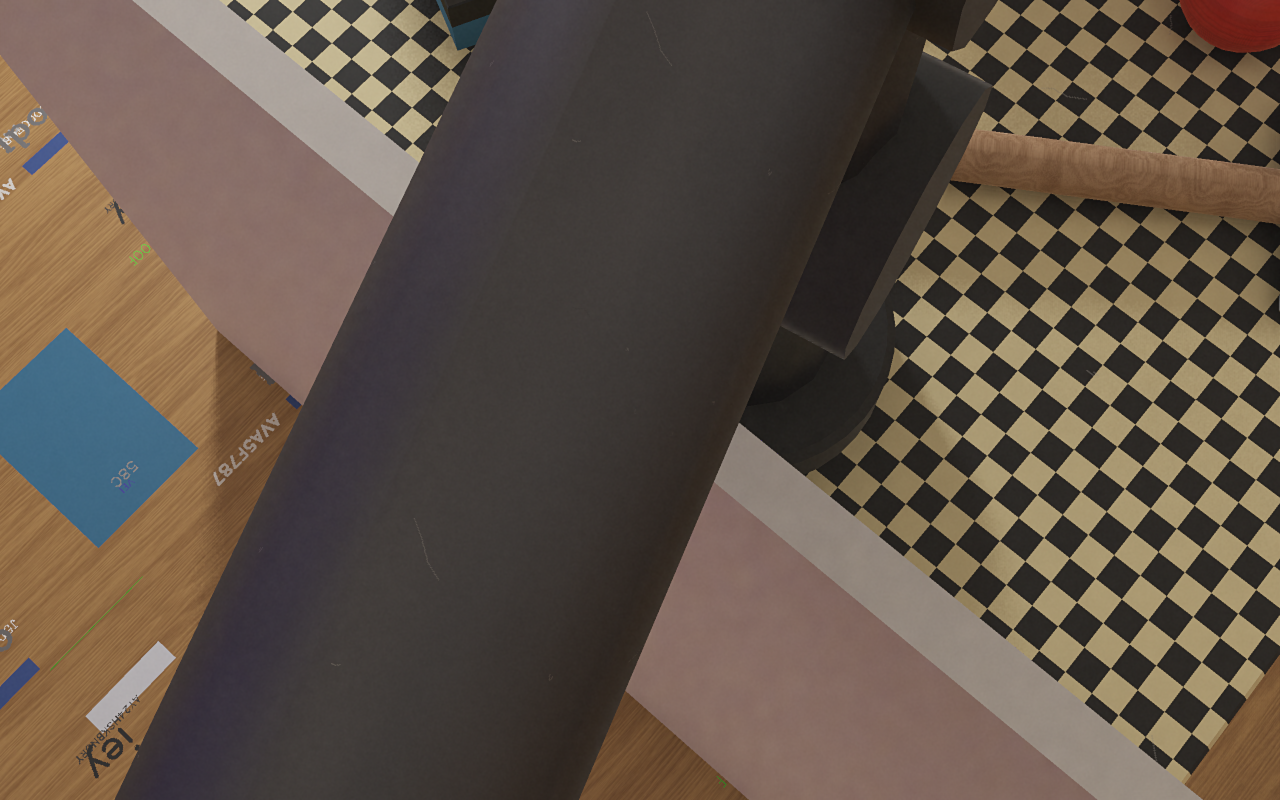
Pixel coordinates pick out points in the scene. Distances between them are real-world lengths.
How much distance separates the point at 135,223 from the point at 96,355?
26.7 cm

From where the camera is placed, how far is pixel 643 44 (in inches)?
10.17

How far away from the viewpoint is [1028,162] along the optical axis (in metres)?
0.680

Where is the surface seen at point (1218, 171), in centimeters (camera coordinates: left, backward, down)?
(-26.6, -67.6, -10.5)

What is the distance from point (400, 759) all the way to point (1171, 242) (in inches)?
21.84

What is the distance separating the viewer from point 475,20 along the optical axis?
0.711 metres

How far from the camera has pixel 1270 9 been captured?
676 millimetres

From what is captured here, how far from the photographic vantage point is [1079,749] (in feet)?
1.418

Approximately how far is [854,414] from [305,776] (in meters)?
0.424

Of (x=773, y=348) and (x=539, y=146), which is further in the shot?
(x=773, y=348)

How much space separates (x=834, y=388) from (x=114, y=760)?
33.59 inches

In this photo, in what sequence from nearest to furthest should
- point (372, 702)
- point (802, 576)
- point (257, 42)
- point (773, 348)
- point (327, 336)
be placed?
point (372, 702), point (802, 576), point (257, 42), point (773, 348), point (327, 336)

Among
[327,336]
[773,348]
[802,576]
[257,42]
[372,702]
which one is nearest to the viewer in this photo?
[372,702]

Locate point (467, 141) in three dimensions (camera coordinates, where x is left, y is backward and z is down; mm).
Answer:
(31, -264, -46)

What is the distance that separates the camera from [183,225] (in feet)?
3.014

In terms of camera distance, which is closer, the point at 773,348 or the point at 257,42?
the point at 257,42

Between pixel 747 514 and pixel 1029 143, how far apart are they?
0.307m

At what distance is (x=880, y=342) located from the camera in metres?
0.641

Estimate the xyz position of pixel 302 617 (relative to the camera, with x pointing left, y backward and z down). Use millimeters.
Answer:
(56, -243, 36)

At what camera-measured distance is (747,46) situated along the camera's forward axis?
0.261 meters

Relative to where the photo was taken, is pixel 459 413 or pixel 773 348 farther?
pixel 773 348

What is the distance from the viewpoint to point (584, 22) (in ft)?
0.858

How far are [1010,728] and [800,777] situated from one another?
451 millimetres
